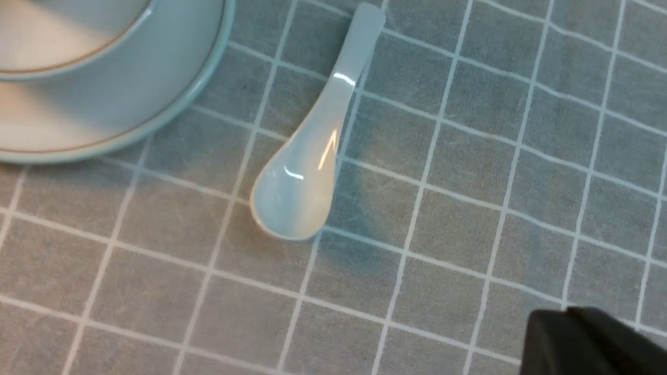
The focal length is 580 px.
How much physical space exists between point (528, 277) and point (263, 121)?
17.2 cm

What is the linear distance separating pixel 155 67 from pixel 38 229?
97mm

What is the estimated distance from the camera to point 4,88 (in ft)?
0.933

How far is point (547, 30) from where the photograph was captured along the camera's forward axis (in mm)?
357

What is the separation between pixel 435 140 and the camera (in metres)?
0.331

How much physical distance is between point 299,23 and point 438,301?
172 mm

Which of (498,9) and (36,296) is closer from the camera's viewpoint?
(36,296)

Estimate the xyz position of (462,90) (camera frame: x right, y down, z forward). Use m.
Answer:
(0.075, -0.057, 0.339)

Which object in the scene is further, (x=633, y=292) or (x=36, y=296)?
(x=633, y=292)

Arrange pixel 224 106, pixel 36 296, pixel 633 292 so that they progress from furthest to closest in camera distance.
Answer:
1. pixel 633 292
2. pixel 224 106
3. pixel 36 296

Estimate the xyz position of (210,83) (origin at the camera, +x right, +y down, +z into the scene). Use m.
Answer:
(-0.065, -0.055, 0.312)

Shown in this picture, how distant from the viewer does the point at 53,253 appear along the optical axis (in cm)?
28.4

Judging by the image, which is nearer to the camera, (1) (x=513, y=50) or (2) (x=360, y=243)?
(2) (x=360, y=243)

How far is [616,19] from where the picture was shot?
1.209ft

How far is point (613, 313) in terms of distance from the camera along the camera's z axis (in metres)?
0.333

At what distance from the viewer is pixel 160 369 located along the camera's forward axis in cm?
28.4

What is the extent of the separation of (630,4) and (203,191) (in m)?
0.293

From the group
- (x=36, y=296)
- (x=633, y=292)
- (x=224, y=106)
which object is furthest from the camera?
(x=633, y=292)

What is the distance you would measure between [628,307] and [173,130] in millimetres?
277

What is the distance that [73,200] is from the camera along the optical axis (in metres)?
0.290

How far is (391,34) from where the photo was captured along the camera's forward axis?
33.7 cm

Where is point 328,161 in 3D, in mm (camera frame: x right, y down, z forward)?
(-2, -13, 303)

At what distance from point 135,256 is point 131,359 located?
0.050m
